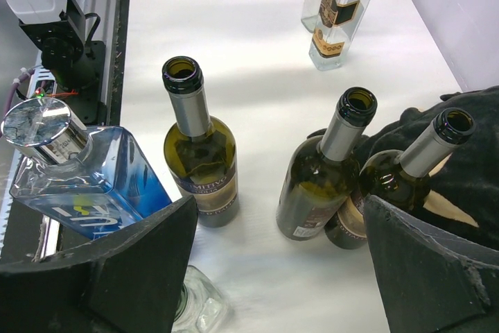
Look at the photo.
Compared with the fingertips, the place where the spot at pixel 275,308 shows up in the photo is lower.
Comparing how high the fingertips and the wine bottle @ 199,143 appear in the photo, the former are lower.
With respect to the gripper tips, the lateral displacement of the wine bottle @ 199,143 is 7.8 cm to the left.
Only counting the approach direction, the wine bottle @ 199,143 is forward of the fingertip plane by 11.6 cm.
